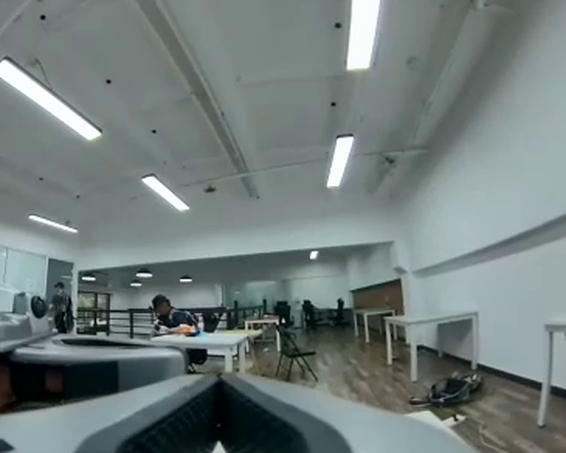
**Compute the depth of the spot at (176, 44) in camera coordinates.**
About 1796 mm.

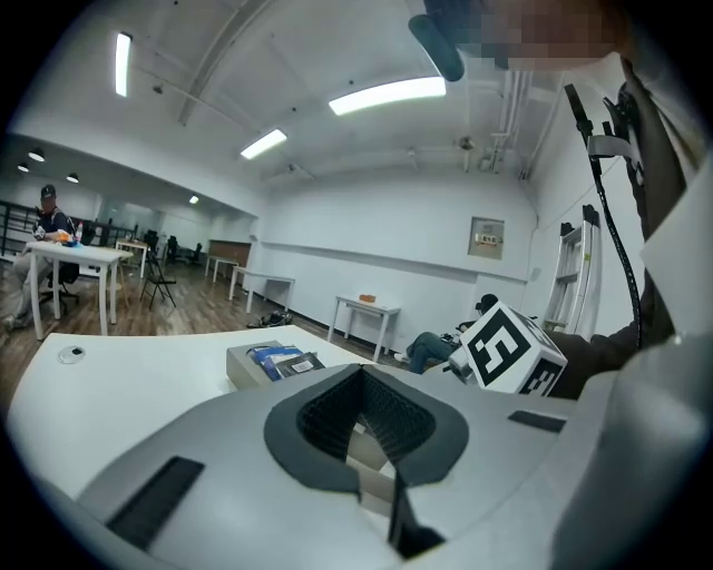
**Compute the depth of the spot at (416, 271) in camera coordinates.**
About 2401 mm.

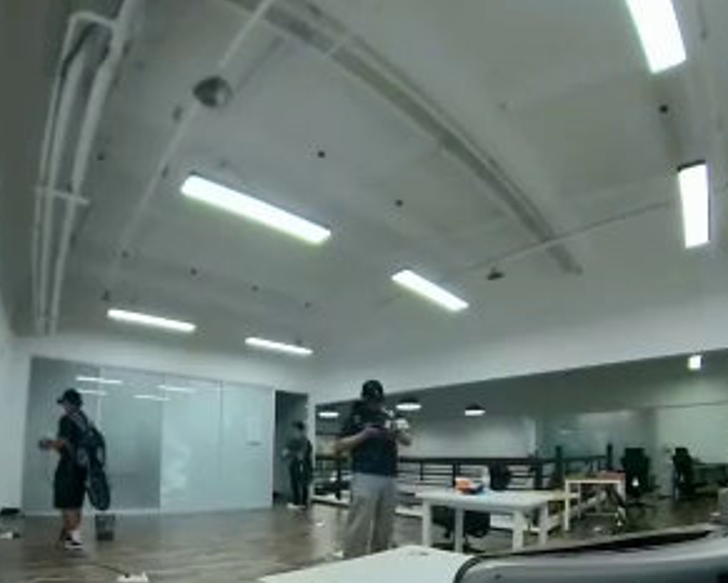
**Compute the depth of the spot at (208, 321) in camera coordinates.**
About 6101 mm.

